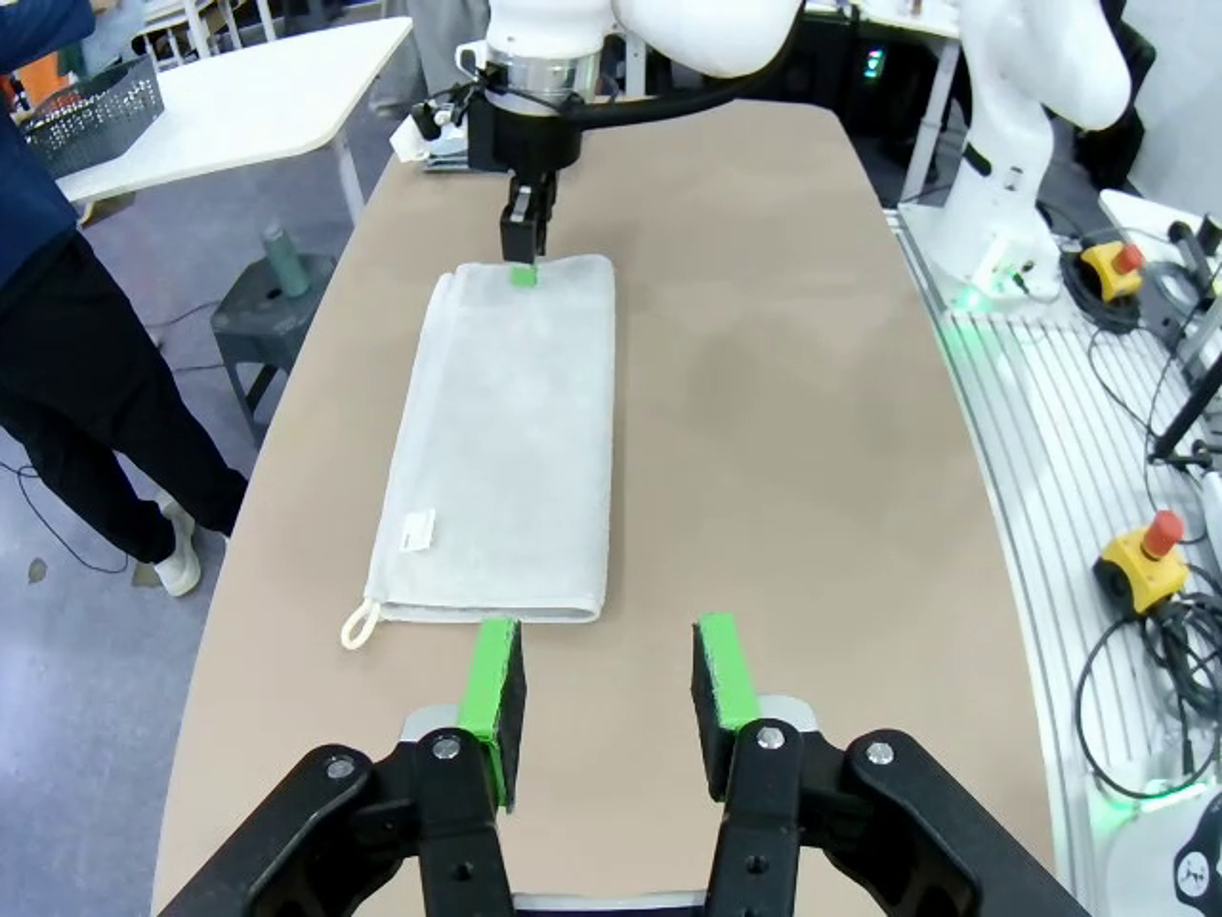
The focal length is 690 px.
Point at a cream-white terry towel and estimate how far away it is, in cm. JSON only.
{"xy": [493, 526], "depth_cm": 49.2}
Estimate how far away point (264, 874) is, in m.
0.071
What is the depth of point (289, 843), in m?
0.077
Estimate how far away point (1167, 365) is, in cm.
75.3
